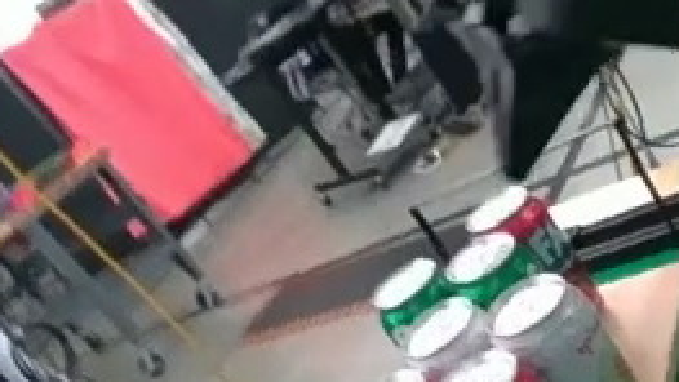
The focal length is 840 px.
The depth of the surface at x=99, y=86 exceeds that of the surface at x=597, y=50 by 5.38 m.
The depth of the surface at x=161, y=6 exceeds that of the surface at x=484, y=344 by 5.29 m.
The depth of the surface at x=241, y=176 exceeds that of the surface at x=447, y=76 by 1.58 m.
